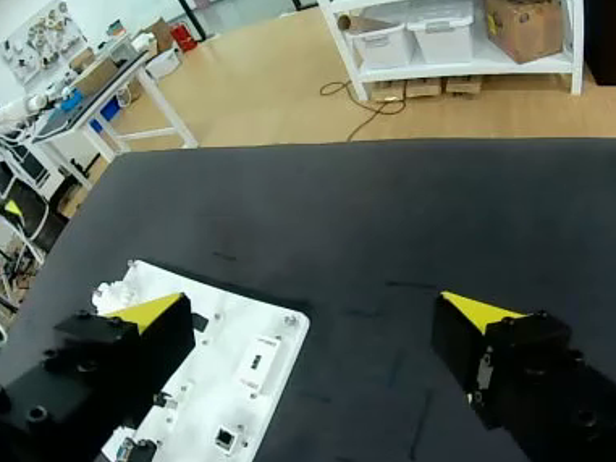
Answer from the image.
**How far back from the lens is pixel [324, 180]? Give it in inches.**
15.8 in.

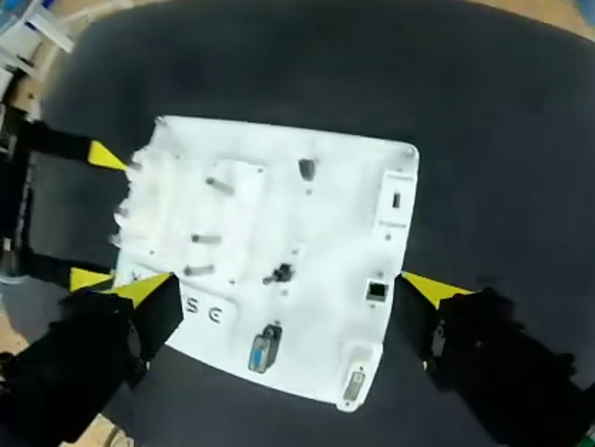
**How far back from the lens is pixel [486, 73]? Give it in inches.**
9.6 in.

